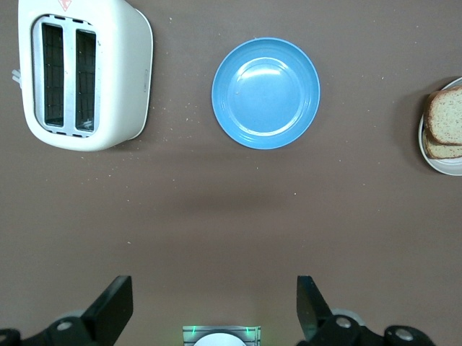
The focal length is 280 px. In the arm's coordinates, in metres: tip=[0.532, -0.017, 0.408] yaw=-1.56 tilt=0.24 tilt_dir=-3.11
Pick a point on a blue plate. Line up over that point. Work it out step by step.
Blue plate: at (265, 88)
Going straight down, the gripper lands at: (226, 141)
Offset right in the picture ≈ 0.075 m
Offset up in the picture ≈ 0.101 m
Picture right, in the arm's axes = (cos(yaw), sin(yaw)) = (cos(-1.56), sin(-1.56)) = (0.011, -1.000)
Picture up, in the arm's axes = (-sin(yaw), cos(yaw)) = (1.000, 0.011)
Move = offset right * picture right + offset up * picture up = 0.075 * (0.011, -1.000) + 0.101 * (1.000, 0.011) = (0.102, -0.074) m
New position = tip + move = (0.532, -0.017) + (0.102, -0.074) = (0.634, -0.091) m
Length of the move = sqrt(0.102^2 + (-0.074)^2) = 0.126 m
Lined up before moving (within 0.02 m)? 0.126 >= 0.02, so no
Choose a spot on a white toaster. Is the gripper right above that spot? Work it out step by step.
White toaster: at (87, 50)
Going straight down, the gripper lands at: (226, 141)
Offset right in the picture ≈ -0.187 m
Offset up in the picture ≈ 0.159 m
Picture right, in the arm's axes = (cos(yaw), sin(yaw)) = (cos(-1.56), sin(-1.56)) = (0.011, -1.000)
Picture up, in the arm's axes = (-sin(yaw), cos(yaw)) = (1.000, 0.011)
Move = offset right * picture right + offset up * picture up = -0.187 * (0.011, -1.000) + 0.159 * (1.000, 0.011) = (0.157, 0.189) m
New position = tip + move = (0.532, -0.017) + (0.157, 0.189) = (0.689, 0.172) m
Length of the move = sqrt(0.157^2 + 0.189^2) = 0.246 m
Lined up (within 0.02 m)? 0.246 >= 0.02, so no
